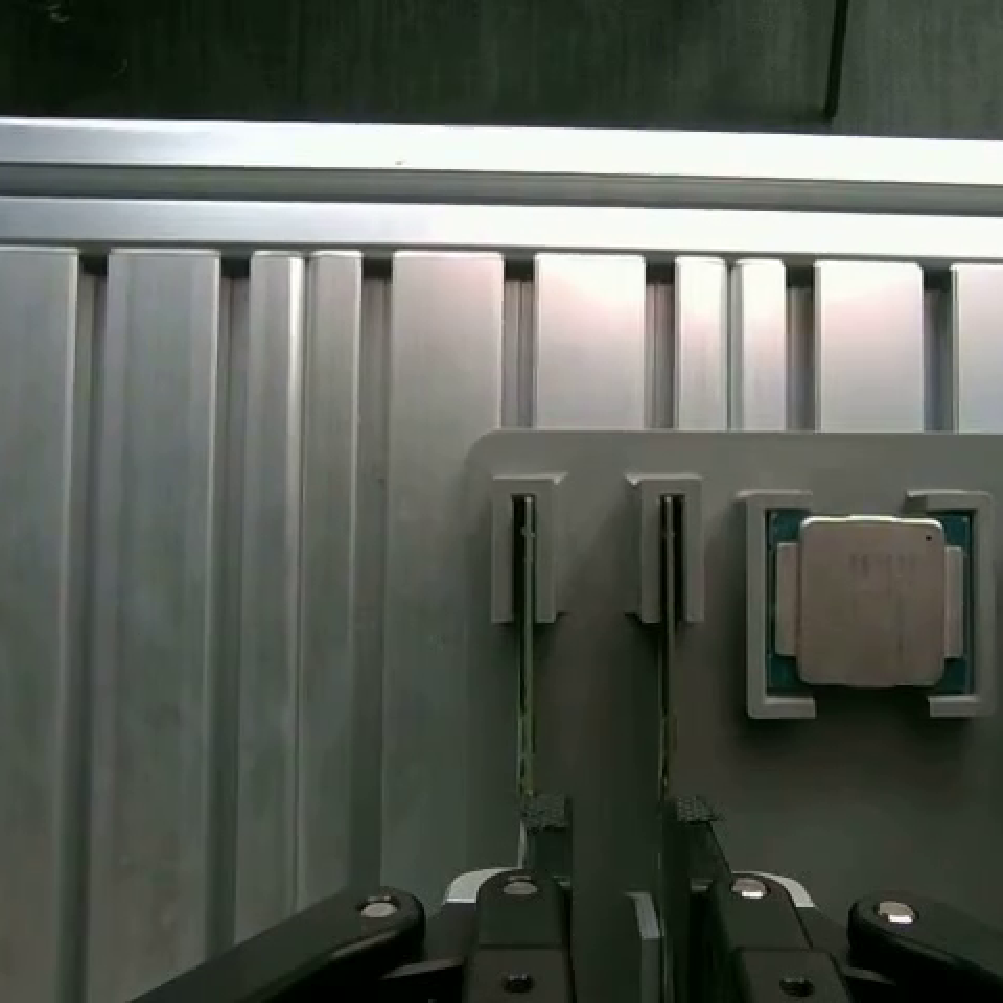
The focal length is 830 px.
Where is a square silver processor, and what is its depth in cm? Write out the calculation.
Position in the image: (868, 569)
Opposite edges: (869, 686), (873, 517)
Size in the image = √((873 − 869)² + (686 − 517)²) = 169 px
Physical size ≈ 4.3 cm
Distance from the camera = focal length × physical size / size in the image = 830 × 4.3 / 169 = 21.1 cm
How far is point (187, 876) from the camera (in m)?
0.223
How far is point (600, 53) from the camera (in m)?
1.093
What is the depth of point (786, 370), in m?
0.237
